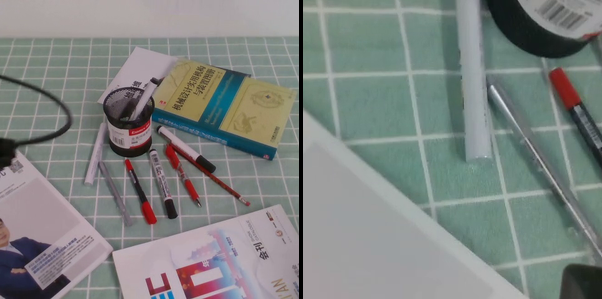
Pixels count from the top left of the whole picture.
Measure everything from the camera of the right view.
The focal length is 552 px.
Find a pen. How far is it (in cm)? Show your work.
Position in the image: (471, 64)
Edge pixels: (460, 62), (483, 60)
Span in pixels = sqrt((483 - 460)^2 + (62 - 60)^2) = 23 px
Actual span ≈ 1.3 cm
Distance from the camera = focal length * actual span / span in pixels = 552 * 1.3 / 23 = 31.2 cm
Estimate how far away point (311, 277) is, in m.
0.272
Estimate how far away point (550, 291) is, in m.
0.306
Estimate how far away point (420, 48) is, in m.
0.323
